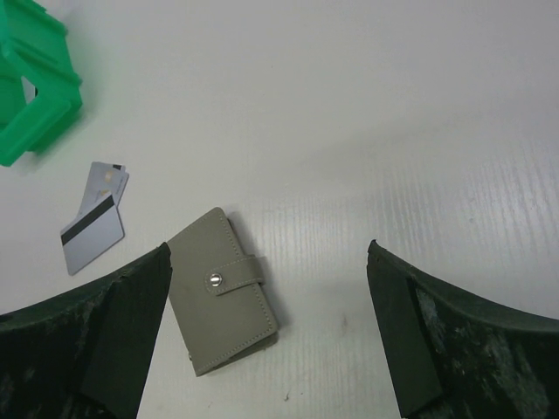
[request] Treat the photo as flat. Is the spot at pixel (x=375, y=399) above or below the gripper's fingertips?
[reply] Below
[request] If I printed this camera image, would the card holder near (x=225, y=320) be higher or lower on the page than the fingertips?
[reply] Lower
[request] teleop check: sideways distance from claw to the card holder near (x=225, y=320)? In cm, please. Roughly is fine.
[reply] Left by 3 cm
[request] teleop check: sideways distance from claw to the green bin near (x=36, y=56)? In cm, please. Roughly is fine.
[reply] Left by 25 cm
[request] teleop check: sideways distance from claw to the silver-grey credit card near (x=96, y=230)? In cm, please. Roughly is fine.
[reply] Left by 18 cm
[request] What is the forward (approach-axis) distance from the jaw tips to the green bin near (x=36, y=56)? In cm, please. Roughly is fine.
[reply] 27 cm
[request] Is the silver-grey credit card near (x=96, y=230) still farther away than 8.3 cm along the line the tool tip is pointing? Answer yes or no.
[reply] Yes
